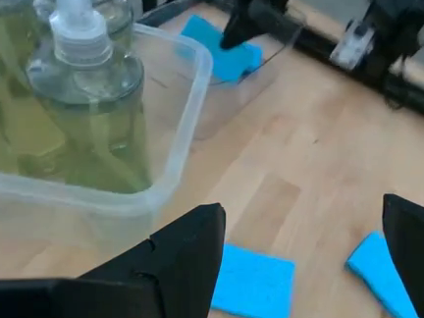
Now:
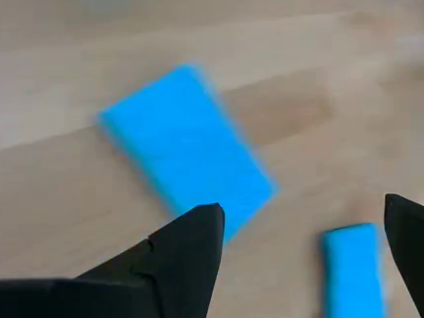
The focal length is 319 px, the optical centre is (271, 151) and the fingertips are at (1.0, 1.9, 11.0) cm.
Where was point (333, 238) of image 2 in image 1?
[354, 260]
